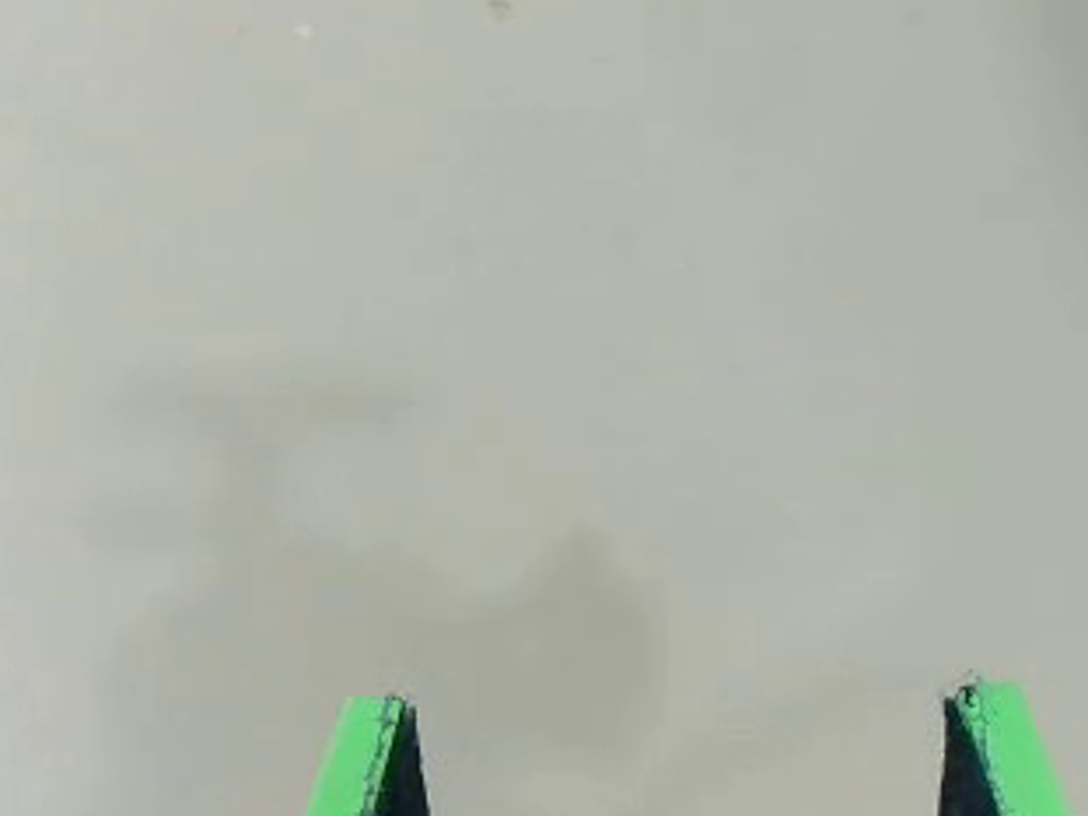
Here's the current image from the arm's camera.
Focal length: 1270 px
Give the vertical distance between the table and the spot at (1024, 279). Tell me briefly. Its height is 0 mm.
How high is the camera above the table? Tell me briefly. It's 360 mm up.
